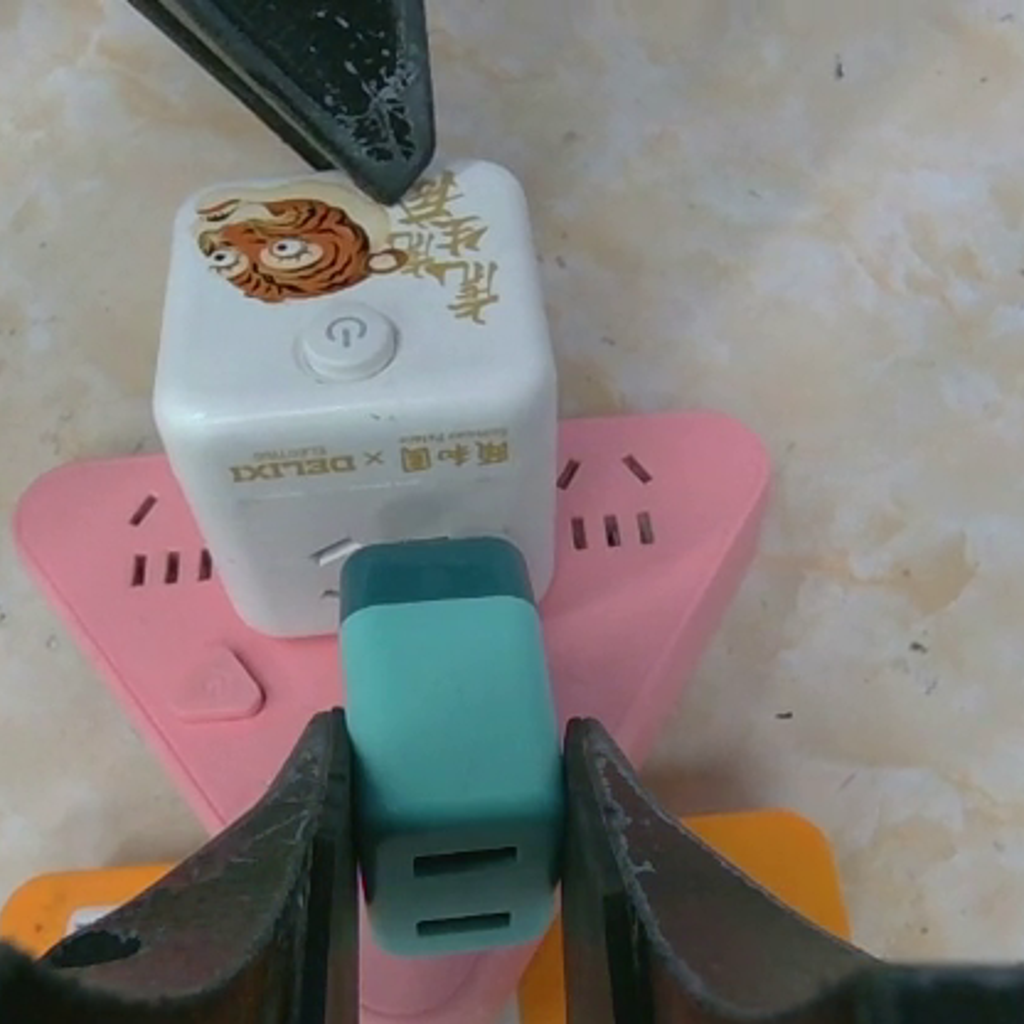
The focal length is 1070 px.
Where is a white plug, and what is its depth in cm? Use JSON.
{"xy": [355, 358], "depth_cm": 14.4}
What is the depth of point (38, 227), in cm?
25.1
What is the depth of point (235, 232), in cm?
15.8
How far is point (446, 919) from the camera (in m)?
0.137
